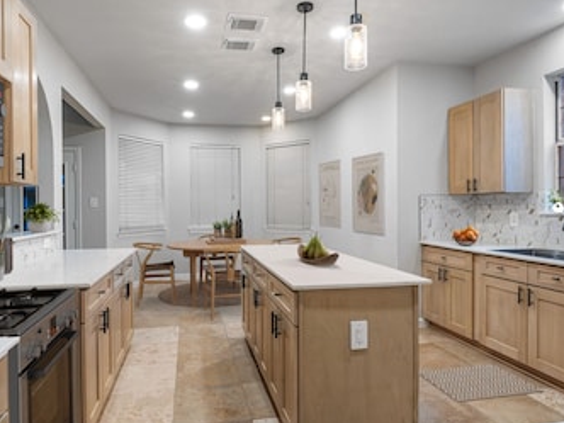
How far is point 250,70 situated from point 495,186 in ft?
8.65

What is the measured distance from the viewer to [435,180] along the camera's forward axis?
4412 mm

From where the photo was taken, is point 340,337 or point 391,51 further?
point 391,51

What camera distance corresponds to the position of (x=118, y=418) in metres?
2.39

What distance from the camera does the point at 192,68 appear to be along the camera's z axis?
428 cm

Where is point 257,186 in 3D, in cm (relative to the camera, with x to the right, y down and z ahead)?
(-47, -46, 726)

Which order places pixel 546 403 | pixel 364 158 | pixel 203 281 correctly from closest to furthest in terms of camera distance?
pixel 546 403
pixel 364 158
pixel 203 281

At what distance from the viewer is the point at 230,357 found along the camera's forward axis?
11.2 ft

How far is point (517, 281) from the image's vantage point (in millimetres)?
3245

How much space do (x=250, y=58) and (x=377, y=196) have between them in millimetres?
2018

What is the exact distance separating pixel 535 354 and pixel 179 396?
8.33 feet

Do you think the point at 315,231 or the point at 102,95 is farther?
the point at 315,231

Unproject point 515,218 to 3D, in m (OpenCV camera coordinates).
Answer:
(2.14, 0.06, 4.00)

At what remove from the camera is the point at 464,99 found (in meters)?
4.53

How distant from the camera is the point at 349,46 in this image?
207 centimetres

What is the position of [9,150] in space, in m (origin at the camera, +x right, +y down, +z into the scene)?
(-1.42, -0.32, 2.04)

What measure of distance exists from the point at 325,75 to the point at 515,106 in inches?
74.4

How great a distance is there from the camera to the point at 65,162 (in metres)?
5.43

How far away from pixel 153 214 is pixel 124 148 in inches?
45.0

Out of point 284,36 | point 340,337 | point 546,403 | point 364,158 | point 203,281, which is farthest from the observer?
point 203,281

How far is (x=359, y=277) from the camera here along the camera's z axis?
7.09 ft

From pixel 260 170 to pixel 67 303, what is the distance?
5.56 meters

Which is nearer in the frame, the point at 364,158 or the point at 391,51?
the point at 391,51
